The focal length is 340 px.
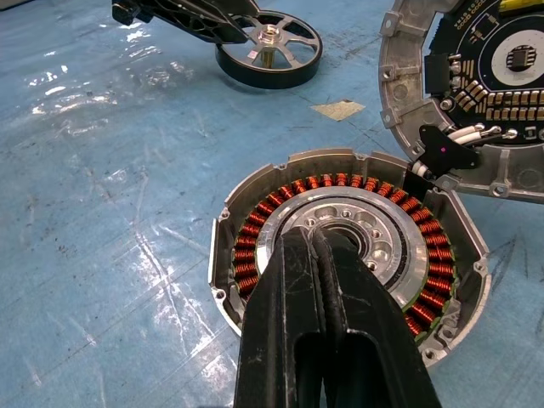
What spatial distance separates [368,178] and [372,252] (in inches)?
1.52

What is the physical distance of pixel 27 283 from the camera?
16.1 centimetres

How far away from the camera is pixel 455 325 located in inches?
3.98

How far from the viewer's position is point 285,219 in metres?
0.13

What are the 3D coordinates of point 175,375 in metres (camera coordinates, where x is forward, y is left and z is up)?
(0.122, 0.034, -0.062)

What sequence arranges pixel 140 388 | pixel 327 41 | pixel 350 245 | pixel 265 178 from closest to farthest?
pixel 350 245 → pixel 140 388 → pixel 265 178 → pixel 327 41

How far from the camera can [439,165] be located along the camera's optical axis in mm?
125

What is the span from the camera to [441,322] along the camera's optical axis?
0.10m

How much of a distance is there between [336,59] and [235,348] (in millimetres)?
241

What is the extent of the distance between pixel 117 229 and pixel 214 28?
165 mm

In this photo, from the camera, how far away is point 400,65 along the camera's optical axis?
127 mm

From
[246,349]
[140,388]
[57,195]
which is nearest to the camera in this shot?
[246,349]

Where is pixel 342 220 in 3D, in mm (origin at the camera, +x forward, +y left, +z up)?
(128, -28, -6)

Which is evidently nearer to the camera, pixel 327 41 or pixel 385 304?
pixel 385 304

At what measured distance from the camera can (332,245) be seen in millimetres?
81

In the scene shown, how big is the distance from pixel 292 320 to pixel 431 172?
9.5 centimetres

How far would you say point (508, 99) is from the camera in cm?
10.9

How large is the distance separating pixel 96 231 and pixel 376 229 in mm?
143

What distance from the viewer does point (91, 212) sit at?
0.623ft

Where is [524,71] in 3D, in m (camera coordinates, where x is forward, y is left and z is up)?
(0.105, -0.081, 0.042)

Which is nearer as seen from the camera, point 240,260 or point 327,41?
point 240,260

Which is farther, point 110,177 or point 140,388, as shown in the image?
point 110,177
